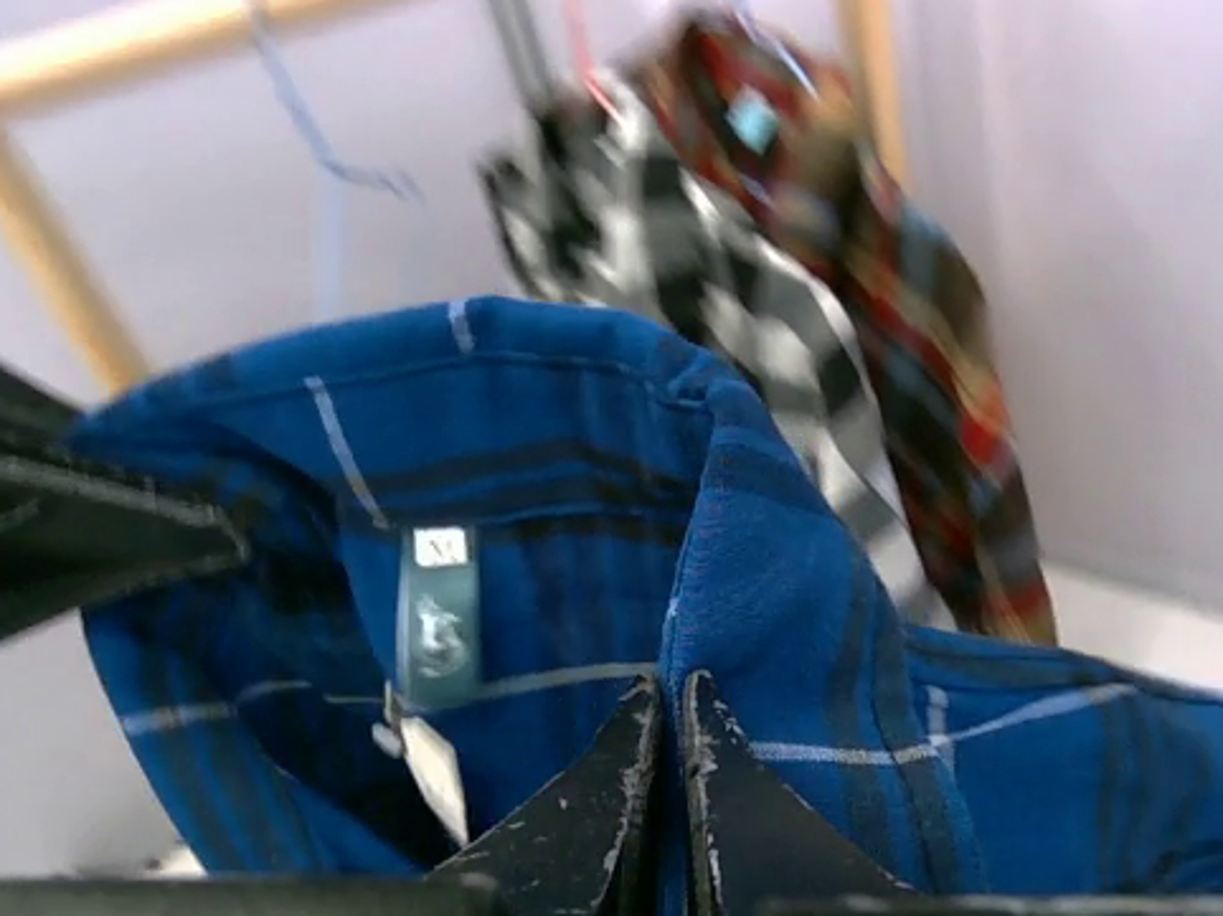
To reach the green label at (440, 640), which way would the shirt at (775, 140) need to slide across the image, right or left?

left

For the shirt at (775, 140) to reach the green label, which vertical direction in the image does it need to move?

down

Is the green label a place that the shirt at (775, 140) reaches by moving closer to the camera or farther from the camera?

closer

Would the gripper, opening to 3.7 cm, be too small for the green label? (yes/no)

No

